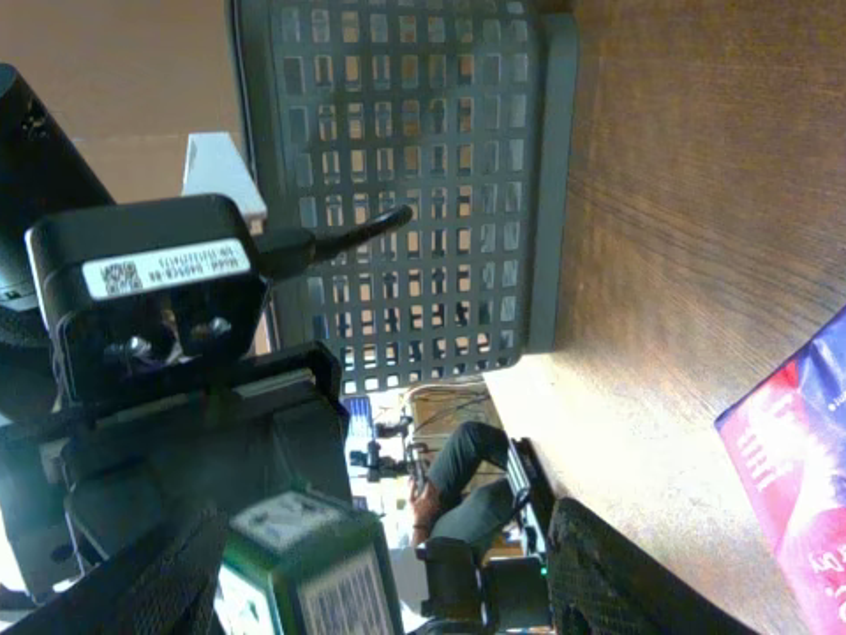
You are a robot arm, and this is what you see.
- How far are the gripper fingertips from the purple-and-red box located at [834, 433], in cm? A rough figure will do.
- approximately 15 centimeters
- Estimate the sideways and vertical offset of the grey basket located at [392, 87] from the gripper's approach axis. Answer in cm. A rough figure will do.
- right 1 centimeter and up 5 centimeters
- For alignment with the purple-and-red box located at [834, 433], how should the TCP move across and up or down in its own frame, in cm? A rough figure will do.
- right 13 centimeters and down 3 centimeters
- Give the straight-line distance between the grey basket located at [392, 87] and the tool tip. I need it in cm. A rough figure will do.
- approximately 43 centimeters
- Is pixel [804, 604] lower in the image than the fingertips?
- yes
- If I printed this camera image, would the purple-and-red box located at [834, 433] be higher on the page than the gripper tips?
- yes
